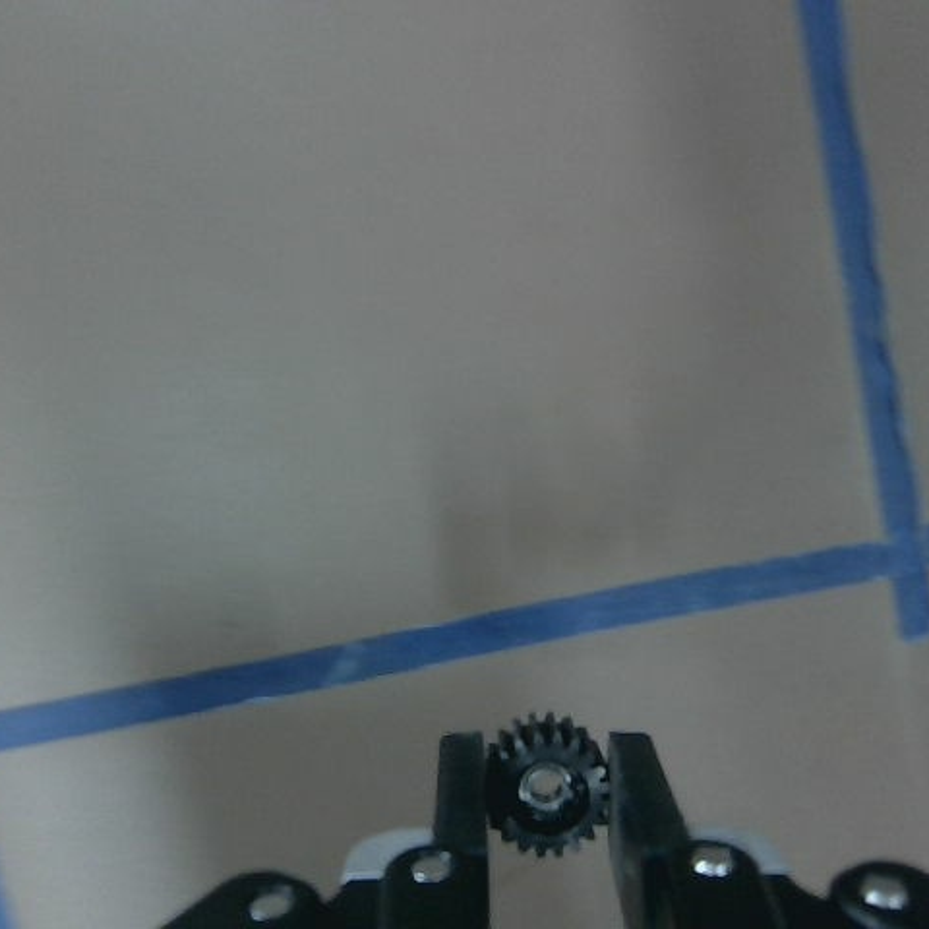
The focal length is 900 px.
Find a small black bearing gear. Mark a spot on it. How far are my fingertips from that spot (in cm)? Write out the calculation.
Where the fingertips would meet: at (545, 789), depth ≈ 16.0 cm
Small black bearing gear: at (544, 788), depth ≈ 14.0 cm
Forward = object depth − fingertip depth = 14.0 − 16.0 = -2.0 cm
Right of the fingertips ≈ -0.2 cm
Down from the fingertips ≈ -0.7 cm
Straight-line distance = √(forward² + right² + down²) = √((-2.0)² + (-0.2)² + (-0.7)²) = 2.1 cm
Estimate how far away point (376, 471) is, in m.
0.21
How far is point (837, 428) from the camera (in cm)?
21.4
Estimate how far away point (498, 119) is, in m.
0.20
